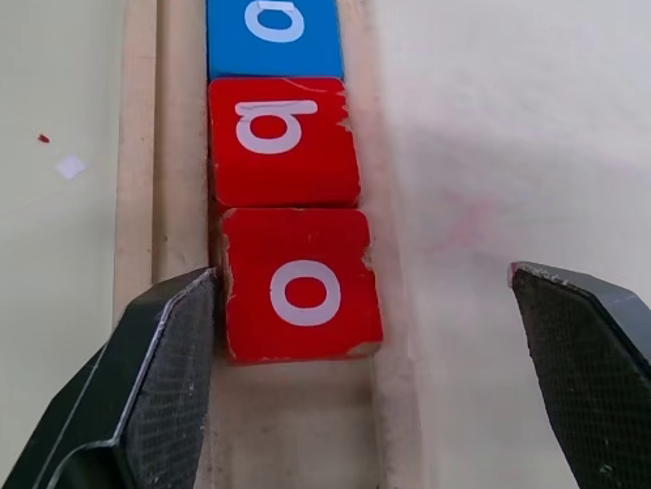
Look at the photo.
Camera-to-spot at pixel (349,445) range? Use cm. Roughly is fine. Approximately 10 cm.
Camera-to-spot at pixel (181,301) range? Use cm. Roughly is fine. Approximately 8 cm.
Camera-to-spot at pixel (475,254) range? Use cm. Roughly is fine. Approximately 12 cm.
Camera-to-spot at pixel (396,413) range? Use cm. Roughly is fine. Approximately 11 cm.
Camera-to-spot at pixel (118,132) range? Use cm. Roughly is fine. Approximately 12 cm.
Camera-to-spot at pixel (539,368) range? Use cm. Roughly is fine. Approximately 9 cm.
